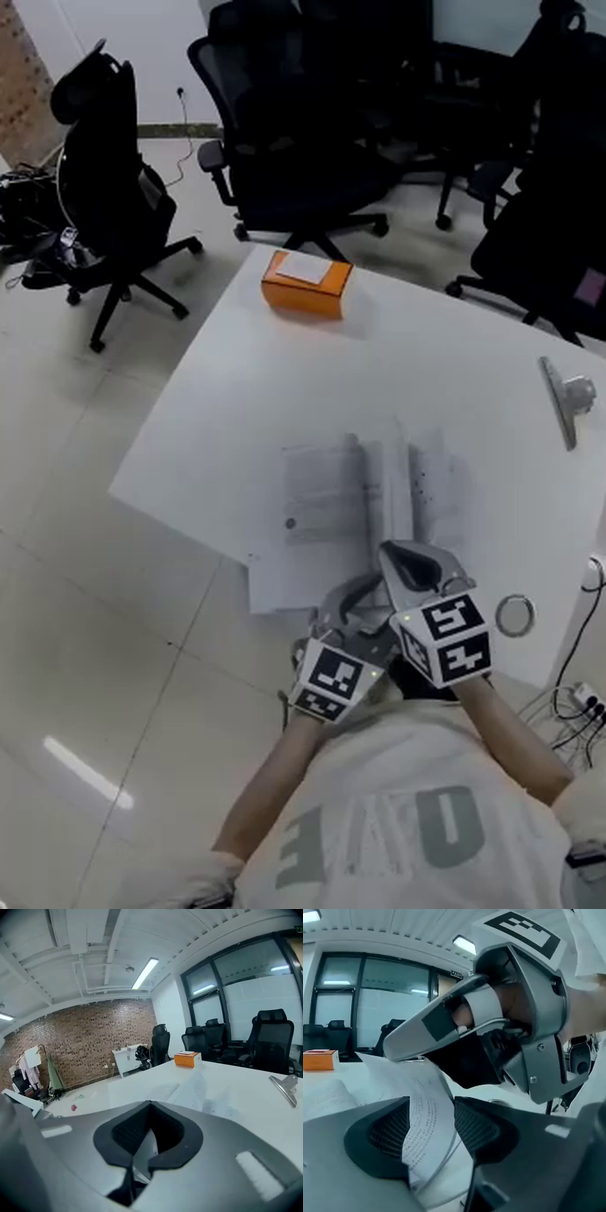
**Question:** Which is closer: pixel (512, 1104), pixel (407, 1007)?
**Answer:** Pixel (512, 1104)

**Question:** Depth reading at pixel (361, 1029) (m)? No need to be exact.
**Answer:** 1.5 m

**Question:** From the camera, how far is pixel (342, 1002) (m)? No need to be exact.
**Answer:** 1.2 m

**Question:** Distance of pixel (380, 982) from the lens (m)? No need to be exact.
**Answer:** 1.5 m

